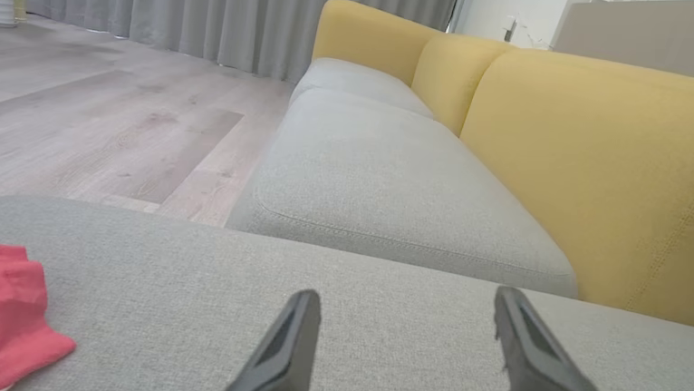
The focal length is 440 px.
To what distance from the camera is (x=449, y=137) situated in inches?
53.06

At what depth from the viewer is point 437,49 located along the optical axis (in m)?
2.369

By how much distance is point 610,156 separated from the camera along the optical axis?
2.488ft

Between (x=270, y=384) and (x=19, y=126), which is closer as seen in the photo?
(x=270, y=384)

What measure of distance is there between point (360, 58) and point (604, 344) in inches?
103.70

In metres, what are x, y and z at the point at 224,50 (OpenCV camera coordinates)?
(-0.908, -1.077, 3.669)

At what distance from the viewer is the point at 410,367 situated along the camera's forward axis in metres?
0.297

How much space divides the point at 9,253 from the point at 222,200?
3.678 ft

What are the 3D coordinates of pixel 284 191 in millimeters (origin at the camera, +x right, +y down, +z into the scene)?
(-89, -3, 667)

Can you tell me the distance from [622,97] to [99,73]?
2.447 meters

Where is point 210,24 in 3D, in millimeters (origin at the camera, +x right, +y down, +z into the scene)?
(-985, -1243, 3607)

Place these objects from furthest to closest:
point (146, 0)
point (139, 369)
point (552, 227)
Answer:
point (146, 0), point (552, 227), point (139, 369)

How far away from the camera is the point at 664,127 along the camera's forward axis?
0.659 m

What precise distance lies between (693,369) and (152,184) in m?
1.381

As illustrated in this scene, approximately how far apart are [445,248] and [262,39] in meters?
3.368

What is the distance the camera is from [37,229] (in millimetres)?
391

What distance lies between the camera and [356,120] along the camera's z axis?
1.139 metres

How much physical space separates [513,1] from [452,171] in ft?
5.928

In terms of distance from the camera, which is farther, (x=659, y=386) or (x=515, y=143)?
(x=515, y=143)

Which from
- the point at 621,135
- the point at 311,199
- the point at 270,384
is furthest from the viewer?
the point at 621,135

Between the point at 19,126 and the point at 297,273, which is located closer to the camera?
the point at 297,273

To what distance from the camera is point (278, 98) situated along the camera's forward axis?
3.093 metres

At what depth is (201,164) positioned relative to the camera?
5.356 feet
